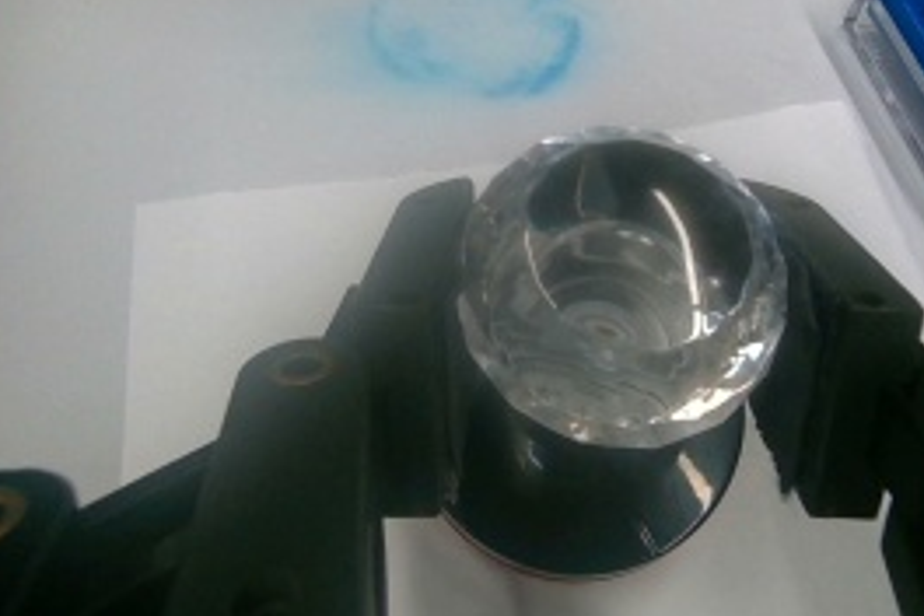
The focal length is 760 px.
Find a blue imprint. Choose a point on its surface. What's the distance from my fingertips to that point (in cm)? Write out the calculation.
Where the fingertips would meet: pixel (600, 282), depth ≈ 11.2 cm
Blue imprint: pixel (474, 22), depth ≈ 17.4 cm
Forward = object depth − fingertip depth = 17.4 − 11.2 = 6.2 cm
Right of the fingertips ≈ -2.4 cm
Down from the fingertips ≈ -5.5 cm
Straight-line distance = √(forward² + right² + down²) = √(6.2² + (-2.4)² + (-5.5)²) = 8.6 cm
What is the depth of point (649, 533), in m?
0.096
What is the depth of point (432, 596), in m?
0.117
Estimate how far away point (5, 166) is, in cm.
14.9
